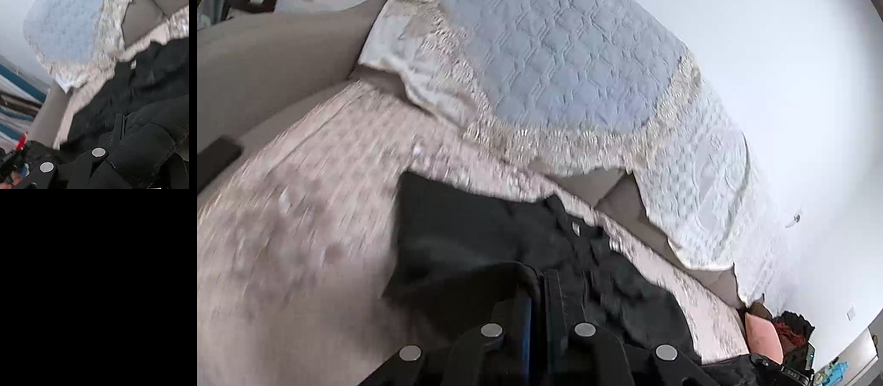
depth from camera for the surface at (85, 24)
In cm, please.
63.1
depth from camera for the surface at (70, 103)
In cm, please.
94.2
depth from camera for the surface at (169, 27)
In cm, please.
47.4
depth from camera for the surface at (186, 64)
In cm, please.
28.1
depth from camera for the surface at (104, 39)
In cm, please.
62.9
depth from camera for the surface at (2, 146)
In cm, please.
141.0
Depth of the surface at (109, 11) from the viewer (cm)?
54.6
